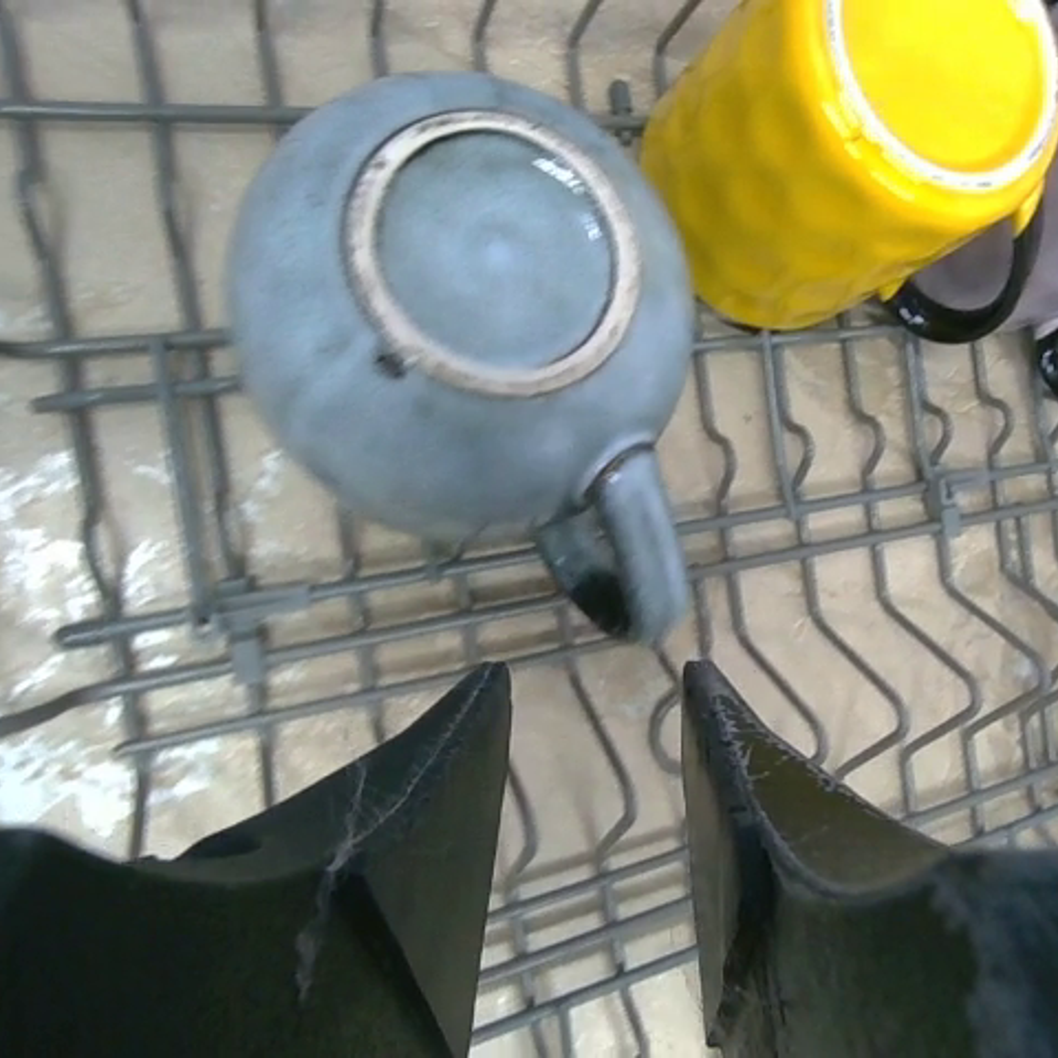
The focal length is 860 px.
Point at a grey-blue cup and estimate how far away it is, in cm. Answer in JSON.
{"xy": [459, 285], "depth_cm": 15.3}
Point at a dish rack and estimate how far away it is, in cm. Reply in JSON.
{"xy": [884, 497], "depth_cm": 29.7}
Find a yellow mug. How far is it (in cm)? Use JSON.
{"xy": [840, 142], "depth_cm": 19.0}
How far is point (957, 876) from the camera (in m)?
0.04
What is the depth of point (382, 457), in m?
0.16
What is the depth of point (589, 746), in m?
0.26
